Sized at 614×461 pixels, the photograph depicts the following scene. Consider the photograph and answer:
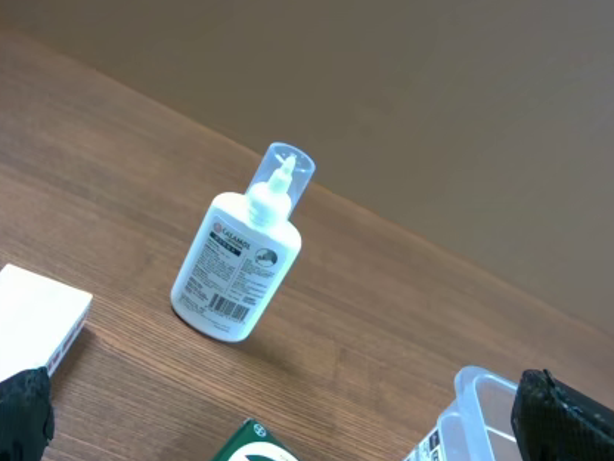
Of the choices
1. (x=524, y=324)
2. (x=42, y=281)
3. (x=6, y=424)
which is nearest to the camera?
(x=6, y=424)

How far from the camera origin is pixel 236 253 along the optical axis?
298 millimetres

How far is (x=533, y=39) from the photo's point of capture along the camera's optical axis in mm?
525

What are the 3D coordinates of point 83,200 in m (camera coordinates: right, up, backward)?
(-0.183, 0.025, -0.383)

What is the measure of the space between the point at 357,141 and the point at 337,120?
1.45 inches

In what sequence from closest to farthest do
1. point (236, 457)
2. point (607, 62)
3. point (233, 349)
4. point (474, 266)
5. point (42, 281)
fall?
point (236, 457)
point (42, 281)
point (233, 349)
point (607, 62)
point (474, 266)

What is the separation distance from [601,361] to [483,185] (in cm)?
26.5

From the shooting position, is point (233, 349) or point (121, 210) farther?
point (121, 210)

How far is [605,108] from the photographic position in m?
0.55

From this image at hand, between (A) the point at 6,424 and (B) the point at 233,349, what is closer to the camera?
(A) the point at 6,424

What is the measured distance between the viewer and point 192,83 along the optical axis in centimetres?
58.9

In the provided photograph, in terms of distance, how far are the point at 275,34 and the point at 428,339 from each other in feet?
1.23

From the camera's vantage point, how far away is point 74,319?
10.11 inches

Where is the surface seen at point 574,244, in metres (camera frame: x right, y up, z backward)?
(0.348, -0.018, -0.635)

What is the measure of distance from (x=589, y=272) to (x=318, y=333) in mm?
452

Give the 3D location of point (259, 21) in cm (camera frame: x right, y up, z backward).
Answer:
(-5.6, 24.1, -54.6)

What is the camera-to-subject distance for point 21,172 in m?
0.37

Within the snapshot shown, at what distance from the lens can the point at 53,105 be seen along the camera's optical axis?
476 millimetres

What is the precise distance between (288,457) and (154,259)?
185 mm

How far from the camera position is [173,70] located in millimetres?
584

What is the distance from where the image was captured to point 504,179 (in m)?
0.60

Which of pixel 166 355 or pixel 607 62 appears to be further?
pixel 607 62

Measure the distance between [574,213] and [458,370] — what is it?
30.1 cm
